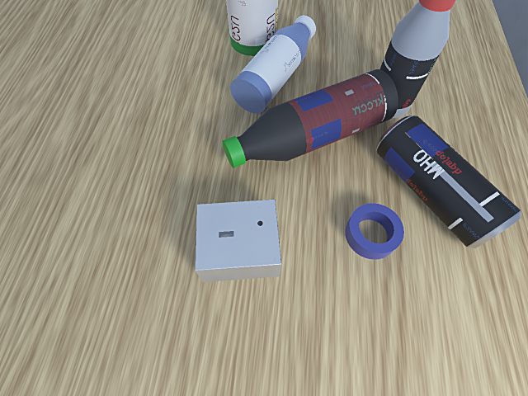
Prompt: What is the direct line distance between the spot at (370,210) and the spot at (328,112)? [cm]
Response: Approximately 10.4 centimetres

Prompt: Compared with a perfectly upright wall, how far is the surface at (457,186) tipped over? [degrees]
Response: Approximately 60 deg

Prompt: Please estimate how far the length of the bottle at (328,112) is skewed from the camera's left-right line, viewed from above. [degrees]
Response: Approximately 25 deg

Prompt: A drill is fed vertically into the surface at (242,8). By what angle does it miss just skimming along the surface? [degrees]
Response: Approximately 0 deg

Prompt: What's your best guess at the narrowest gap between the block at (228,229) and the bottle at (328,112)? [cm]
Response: Approximately 4.6 centimetres

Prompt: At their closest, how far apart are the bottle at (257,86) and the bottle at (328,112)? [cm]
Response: Approximately 1.9 centimetres

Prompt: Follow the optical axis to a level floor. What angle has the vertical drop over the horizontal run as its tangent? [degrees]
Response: Approximately 62 deg

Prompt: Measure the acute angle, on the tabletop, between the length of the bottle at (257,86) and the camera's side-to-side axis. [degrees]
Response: Approximately 60 deg

